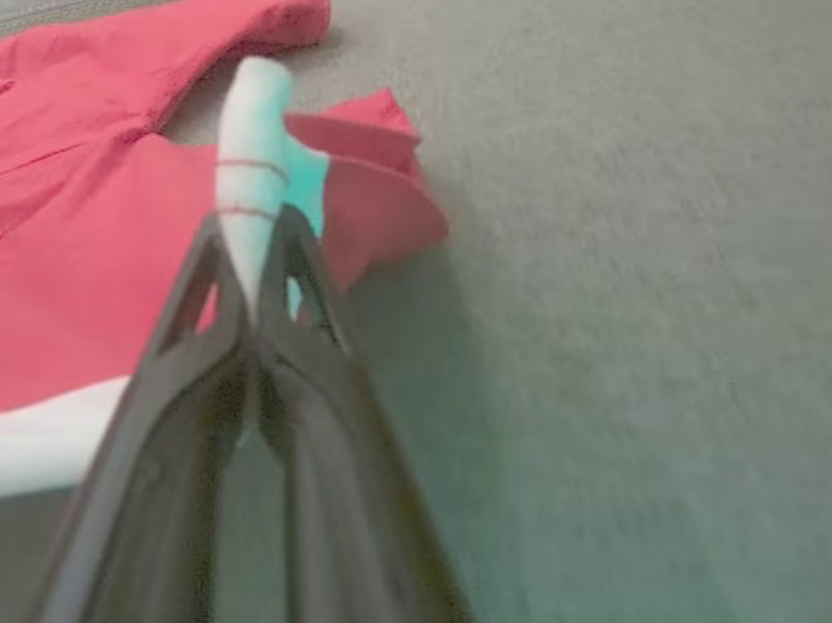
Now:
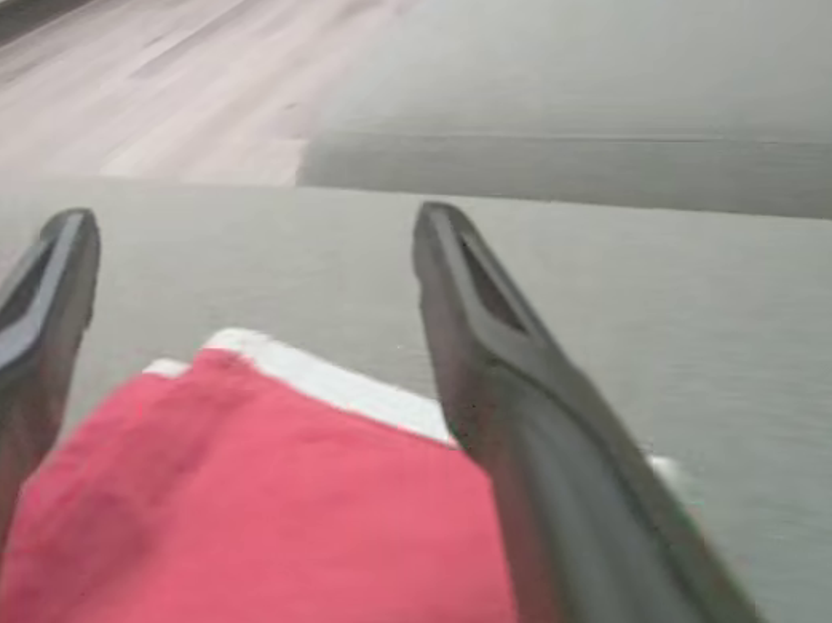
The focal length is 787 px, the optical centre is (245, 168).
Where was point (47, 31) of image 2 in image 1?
out of view
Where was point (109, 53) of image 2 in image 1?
out of view
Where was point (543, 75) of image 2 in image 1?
out of view
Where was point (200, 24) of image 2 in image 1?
out of view
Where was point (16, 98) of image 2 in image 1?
out of view
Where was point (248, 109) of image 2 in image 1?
out of view
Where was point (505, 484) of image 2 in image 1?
on the gripper
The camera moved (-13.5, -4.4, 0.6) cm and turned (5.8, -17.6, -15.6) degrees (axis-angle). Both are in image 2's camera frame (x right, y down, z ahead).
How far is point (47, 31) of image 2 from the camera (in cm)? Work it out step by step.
Match in image 1: out of view, so can't triangulate
Estimated depth ≈ 272.9 cm
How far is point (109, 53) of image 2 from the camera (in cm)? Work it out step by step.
Match in image 1: out of view, so can't triangulate
Estimated depth ≈ 229.0 cm
